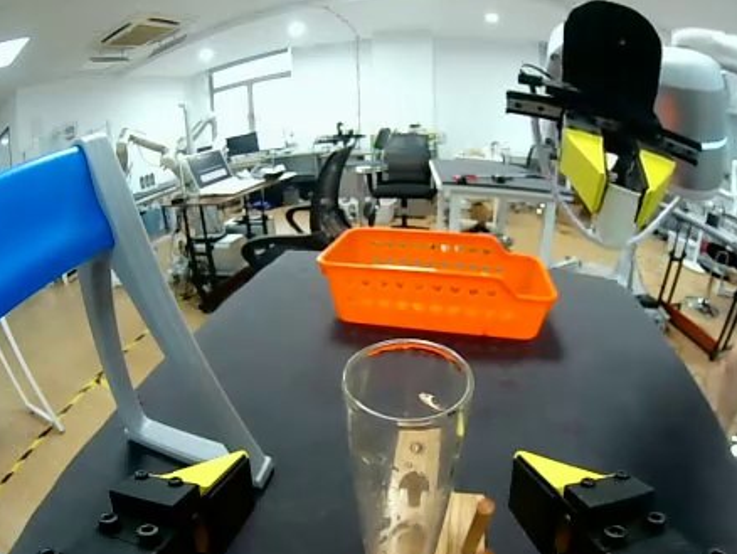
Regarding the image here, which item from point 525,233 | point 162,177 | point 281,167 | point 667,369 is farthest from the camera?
point 525,233

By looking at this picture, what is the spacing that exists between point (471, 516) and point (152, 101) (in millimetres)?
6057

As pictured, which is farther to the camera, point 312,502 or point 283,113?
point 283,113

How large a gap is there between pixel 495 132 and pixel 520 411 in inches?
200.66

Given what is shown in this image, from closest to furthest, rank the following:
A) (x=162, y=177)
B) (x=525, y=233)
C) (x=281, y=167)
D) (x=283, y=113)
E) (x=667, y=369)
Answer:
(x=667, y=369) < (x=281, y=167) < (x=162, y=177) < (x=525, y=233) < (x=283, y=113)

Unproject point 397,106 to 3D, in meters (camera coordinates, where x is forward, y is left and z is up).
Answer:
(4.698, -0.396, 2.448)

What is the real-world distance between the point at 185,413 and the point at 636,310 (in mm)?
668

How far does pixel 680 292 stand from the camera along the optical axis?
7.461ft

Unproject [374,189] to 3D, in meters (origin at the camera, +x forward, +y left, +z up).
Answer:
(2.882, -0.046, 0.722)

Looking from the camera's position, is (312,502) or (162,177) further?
(162,177)

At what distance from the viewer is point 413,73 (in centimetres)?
445.8

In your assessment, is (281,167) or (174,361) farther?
(281,167)

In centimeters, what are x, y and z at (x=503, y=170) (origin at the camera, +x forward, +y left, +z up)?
(214.0, -86.3, 71.0)

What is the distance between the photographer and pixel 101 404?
1.327 m

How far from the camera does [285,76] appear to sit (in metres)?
5.025

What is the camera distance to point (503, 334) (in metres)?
0.416

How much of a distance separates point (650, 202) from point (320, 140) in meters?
4.522

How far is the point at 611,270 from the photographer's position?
7.429 ft

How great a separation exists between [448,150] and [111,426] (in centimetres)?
515.6

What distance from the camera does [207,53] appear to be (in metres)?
4.040

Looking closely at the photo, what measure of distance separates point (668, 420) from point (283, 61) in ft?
20.331

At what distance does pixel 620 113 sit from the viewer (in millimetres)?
172

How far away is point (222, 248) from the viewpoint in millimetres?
2423
